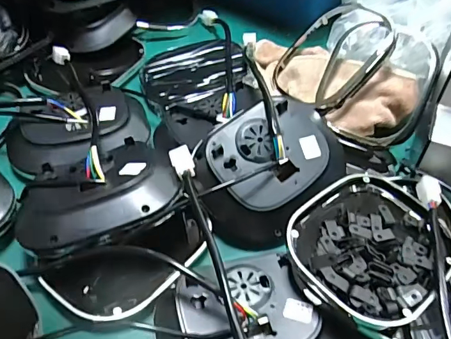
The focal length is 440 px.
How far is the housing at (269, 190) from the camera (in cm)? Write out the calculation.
Edges: (213, 226), (333, 134)
Real span ≈ 13.8 cm
Span in the image = sqrt((333 - 213)^2 + (226 - 134)^2) = 151 px
Depth = focal length * real span / span in the image = 440 * 13.8 / 151 = 40.2 cm
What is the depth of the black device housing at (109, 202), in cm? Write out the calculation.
Edges: (15, 234), (172, 167)
Real span ≈ 14.5 cm
Span in the image = sqrt((172 - 15)^2 + (234 - 167)^2) = 171 px
Depth = focal length * real span / span in the image = 440 * 14.5 / 171 = 37.3 cm
